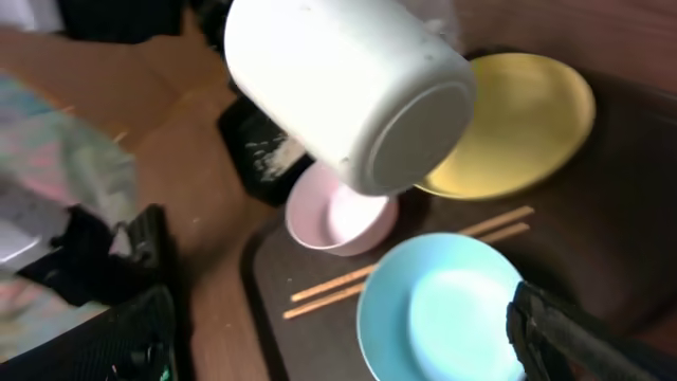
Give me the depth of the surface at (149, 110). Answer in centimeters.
84.8 centimeters.
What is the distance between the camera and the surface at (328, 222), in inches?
15.2 inches.
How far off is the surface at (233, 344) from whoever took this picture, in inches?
14.4 inches.
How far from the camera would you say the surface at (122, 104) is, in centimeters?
82.2 centimeters.
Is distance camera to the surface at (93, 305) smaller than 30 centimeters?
No.
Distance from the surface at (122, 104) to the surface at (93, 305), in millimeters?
588 millimeters.
